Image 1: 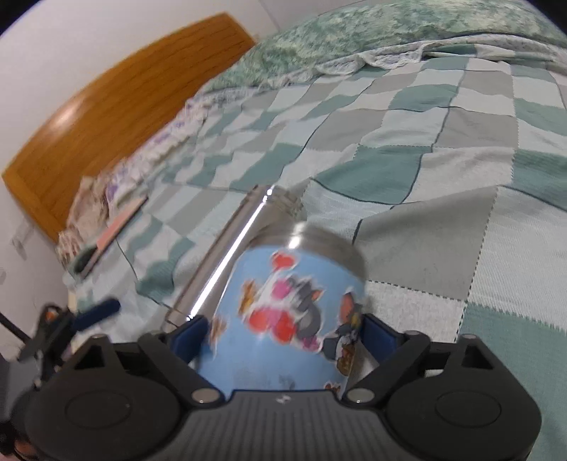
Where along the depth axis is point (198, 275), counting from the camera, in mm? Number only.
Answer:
190
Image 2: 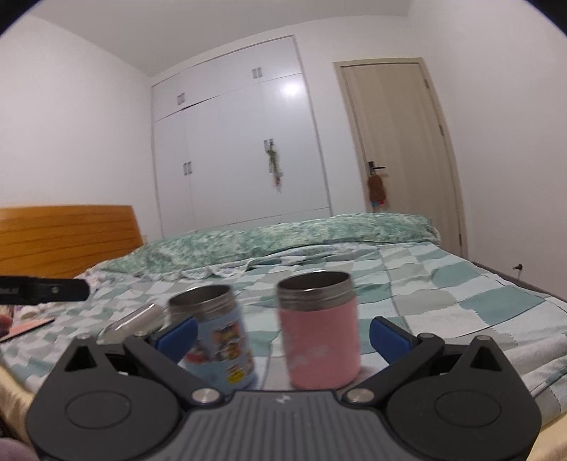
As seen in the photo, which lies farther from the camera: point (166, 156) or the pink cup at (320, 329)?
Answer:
point (166, 156)
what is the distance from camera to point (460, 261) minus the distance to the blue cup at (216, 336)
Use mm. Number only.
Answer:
290
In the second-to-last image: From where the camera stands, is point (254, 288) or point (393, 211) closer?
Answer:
point (254, 288)
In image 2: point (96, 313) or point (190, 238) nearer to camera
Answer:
point (96, 313)
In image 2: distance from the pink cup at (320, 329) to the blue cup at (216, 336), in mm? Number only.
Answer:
99
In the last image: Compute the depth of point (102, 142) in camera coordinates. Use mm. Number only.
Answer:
1730
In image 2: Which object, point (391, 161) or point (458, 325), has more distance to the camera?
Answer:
point (391, 161)
